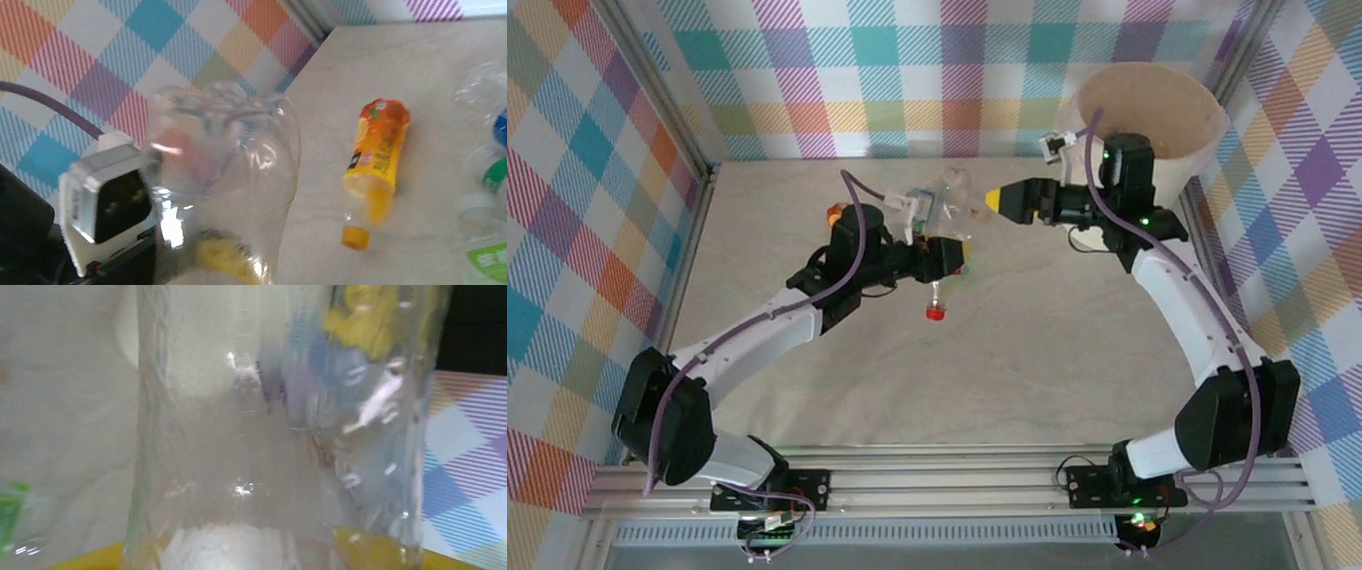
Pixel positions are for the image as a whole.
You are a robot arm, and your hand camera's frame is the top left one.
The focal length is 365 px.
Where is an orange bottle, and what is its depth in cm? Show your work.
Position in the image: (376, 148)
Edge pixels: (348, 169), (395, 179)
Apparent span = sqrt((395 - 348)^2 + (179 - 169)^2) = 48 px
True span: about 5.5 cm
Depth = focal length * true span / apparent span = 365 * 5.5 / 48 = 41.8 cm
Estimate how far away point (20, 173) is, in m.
0.704
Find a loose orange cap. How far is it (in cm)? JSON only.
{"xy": [353, 237], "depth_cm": 42.2}
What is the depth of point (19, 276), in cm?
23.4
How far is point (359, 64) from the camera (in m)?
0.661
